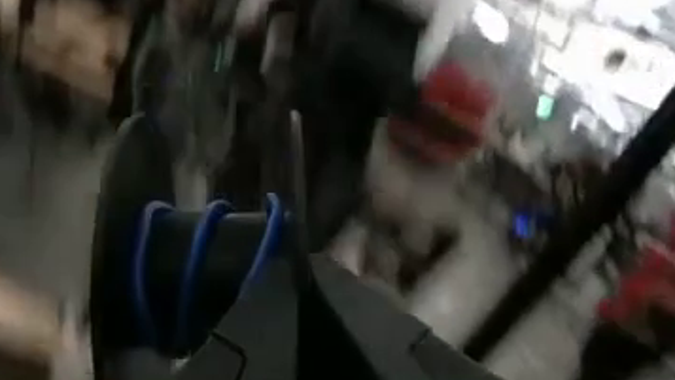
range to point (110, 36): 226 centimetres
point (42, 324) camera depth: 79 centimetres
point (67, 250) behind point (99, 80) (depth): 39 centimetres
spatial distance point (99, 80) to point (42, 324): 126 centimetres
